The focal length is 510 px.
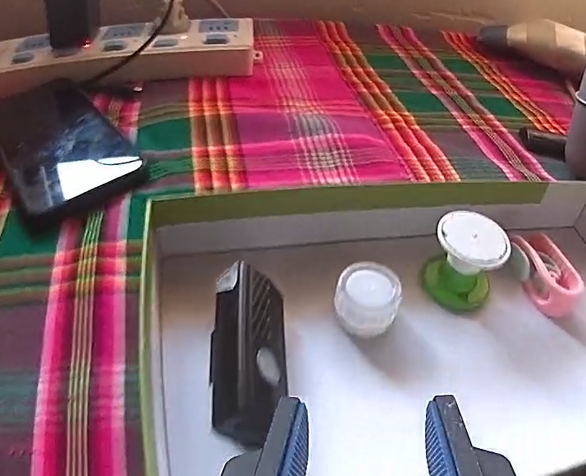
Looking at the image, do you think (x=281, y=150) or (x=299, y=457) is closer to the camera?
(x=299, y=457)

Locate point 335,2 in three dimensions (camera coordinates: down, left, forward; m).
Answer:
(-0.264, -0.039, 0.520)

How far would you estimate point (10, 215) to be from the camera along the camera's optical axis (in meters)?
0.254

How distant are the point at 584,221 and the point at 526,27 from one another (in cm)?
30.5

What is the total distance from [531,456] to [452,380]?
1.81 inches

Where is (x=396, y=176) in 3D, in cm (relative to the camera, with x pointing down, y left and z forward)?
(-3.7, -6.1, 29.6)

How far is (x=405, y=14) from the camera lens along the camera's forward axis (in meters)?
0.539

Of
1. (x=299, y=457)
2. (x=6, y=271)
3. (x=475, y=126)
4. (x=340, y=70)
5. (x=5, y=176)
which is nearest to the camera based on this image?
(x=299, y=457)

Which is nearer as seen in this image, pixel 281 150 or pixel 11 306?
pixel 11 306

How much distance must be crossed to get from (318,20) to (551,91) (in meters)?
0.262

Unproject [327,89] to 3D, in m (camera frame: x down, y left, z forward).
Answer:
(-0.115, -0.025, 0.380)

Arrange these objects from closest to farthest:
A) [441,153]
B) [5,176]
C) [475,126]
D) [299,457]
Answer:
[299,457] → [5,176] → [441,153] → [475,126]

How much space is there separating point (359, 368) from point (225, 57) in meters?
0.273

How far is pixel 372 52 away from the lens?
0.449 metres

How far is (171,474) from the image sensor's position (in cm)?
15.8

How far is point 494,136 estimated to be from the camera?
1.143ft

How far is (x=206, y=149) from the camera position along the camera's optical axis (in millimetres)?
304

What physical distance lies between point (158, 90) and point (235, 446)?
0.916 feet

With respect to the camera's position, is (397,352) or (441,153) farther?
(441,153)

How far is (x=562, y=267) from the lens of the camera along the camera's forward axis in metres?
0.226

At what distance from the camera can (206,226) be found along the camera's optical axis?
0.745 feet

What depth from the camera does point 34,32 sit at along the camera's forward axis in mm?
471

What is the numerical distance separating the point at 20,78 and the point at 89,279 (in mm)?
233
